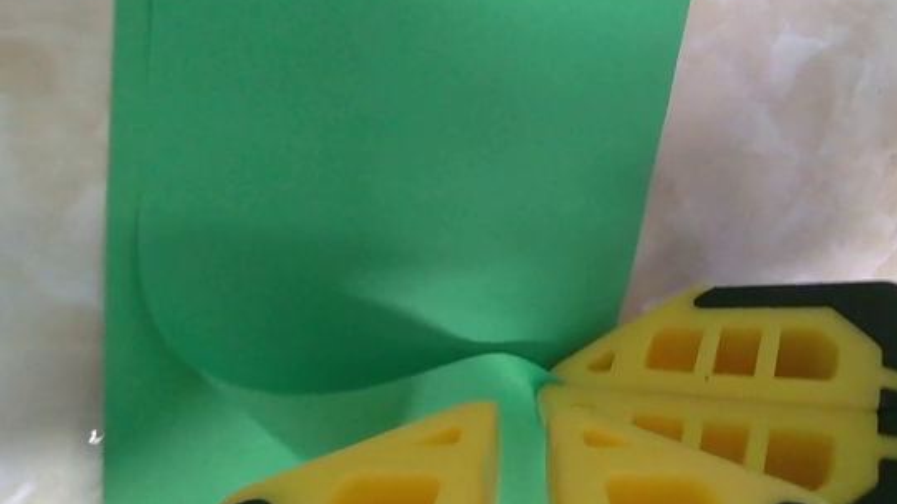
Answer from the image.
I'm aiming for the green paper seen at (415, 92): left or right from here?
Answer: left
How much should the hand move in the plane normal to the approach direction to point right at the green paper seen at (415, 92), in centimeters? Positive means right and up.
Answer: (-1.8, 4.1)
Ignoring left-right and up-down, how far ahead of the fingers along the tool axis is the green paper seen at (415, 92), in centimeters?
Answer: 3.2
